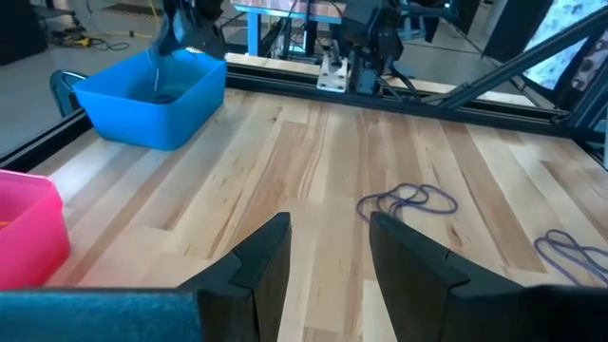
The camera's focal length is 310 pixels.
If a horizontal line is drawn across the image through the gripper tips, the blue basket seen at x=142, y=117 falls above it.
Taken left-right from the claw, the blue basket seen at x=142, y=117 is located 198 mm left.
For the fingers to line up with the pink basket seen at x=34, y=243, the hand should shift 203 mm left.
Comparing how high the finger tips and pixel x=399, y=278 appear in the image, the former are higher.
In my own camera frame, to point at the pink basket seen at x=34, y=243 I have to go down.
